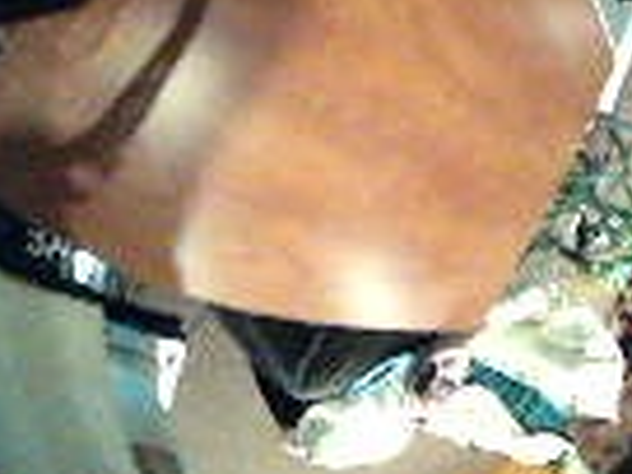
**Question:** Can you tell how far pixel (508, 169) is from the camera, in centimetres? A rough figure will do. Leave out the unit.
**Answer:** 45

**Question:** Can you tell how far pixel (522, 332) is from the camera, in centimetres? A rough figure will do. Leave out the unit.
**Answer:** 91

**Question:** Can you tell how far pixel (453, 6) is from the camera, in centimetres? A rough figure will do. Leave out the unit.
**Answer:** 28

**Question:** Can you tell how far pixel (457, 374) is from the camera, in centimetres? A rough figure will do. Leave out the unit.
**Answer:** 91

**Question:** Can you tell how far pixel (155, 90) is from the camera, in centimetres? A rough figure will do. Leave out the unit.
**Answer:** 25

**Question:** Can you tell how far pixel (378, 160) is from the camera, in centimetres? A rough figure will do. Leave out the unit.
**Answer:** 35

